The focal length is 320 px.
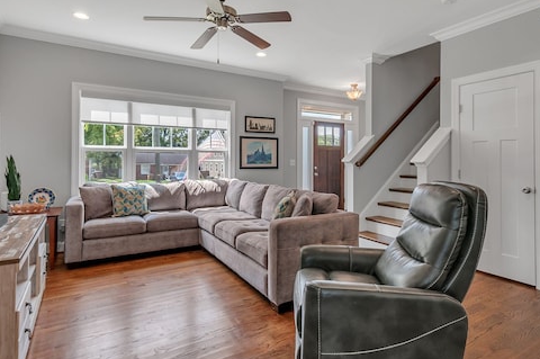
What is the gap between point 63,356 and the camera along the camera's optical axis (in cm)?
200

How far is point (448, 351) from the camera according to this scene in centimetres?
141

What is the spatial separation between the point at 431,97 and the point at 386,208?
6.65 ft

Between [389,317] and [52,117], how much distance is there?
172 inches

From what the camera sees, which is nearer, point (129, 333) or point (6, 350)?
point (6, 350)

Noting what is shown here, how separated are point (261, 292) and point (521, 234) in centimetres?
249

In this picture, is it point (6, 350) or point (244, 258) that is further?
point (244, 258)

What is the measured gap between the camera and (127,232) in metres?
3.74

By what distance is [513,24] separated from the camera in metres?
2.80

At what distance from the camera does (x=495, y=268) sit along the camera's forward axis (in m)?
3.11

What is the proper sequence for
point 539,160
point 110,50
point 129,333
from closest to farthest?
point 129,333
point 539,160
point 110,50

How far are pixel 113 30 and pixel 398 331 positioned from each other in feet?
13.4

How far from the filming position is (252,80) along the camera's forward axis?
540 cm

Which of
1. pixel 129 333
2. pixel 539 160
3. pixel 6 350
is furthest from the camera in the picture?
pixel 539 160

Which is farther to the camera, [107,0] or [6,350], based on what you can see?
[107,0]

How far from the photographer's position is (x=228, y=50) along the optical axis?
166 inches

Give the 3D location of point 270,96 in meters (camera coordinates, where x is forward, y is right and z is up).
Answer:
(5.60, 0.02, 1.51)

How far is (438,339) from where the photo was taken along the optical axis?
1.41 metres

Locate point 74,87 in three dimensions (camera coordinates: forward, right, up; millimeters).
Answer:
(4091, -2476, 1186)

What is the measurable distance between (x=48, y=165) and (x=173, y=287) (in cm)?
241

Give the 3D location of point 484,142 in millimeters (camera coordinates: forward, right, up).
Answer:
(3099, 2199, 383)

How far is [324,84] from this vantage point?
6.27 metres

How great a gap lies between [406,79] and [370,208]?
2.04 meters
